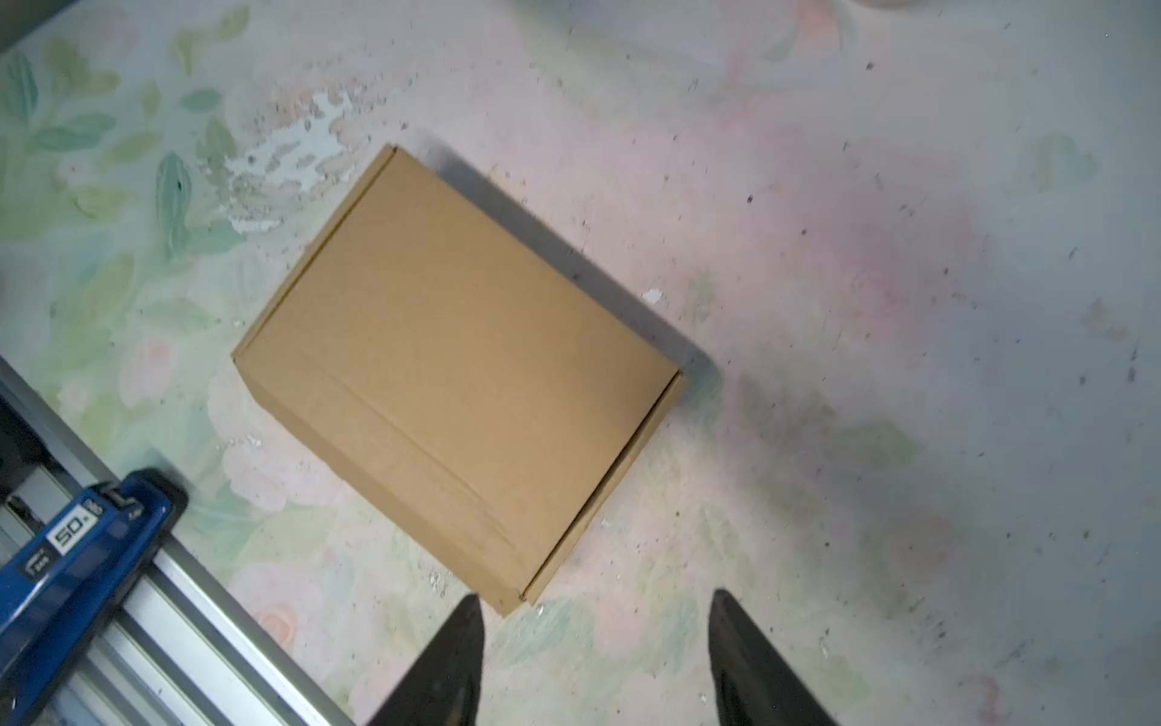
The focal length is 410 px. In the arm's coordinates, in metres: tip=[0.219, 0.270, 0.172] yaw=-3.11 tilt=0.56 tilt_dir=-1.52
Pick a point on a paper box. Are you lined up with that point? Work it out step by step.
Paper box: at (452, 371)
Spot straight below the gripper: (589, 505)
Gap right in the image ≈ -0.072 m
Gap up in the image ≈ 0.067 m
Image right, in the arm's axes = (cos(yaw), sin(yaw)) = (cos(-3.11), sin(-3.11)) = (-1.000, -0.032)
Image up, in the arm's axes = (-sin(yaw), cos(yaw)) = (0.032, -1.000)
Move = gap right × image right + gap up × image up = -0.072 × (-1.000, -0.032) + 0.067 × (0.032, -1.000) = (0.074, -0.065) m
Target = tip + move = (0.219, 0.270) + (0.074, -0.065) = (0.293, 0.205) m
Distance to move = √(0.074² + (-0.065)²) = 0.098 m
Lined up (within 0.02 m)? 0.098 ≥ 0.02, so no
